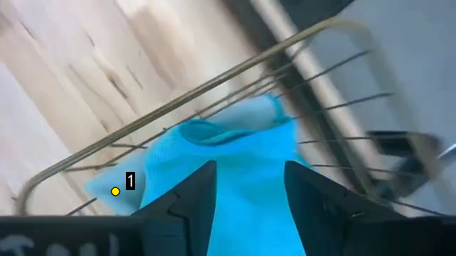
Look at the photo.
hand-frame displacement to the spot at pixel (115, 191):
9.4cm to the left; 4.5cm down; 4.4cm forward.
